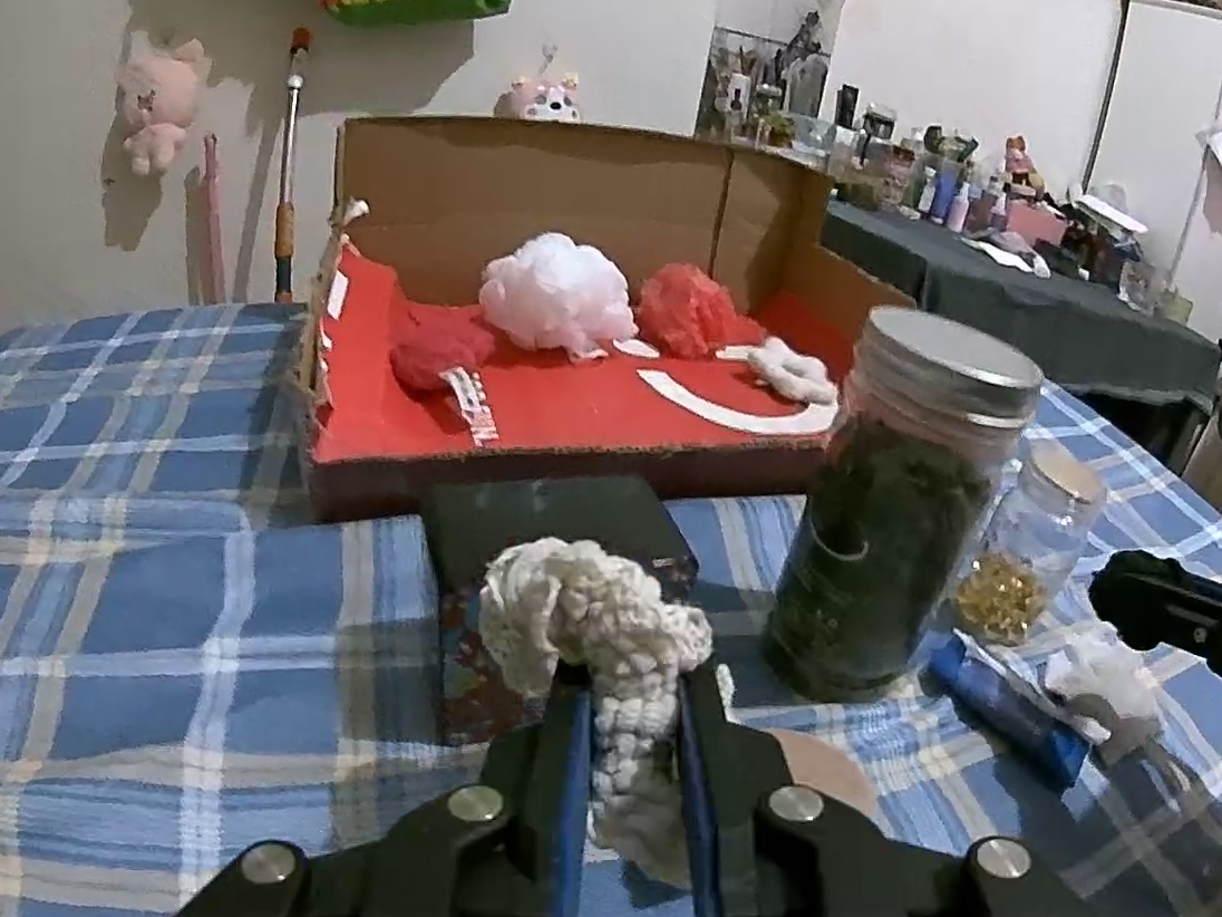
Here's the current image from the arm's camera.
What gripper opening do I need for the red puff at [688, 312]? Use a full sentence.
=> The red puff at [688, 312] is roughly 60 millimeters across.
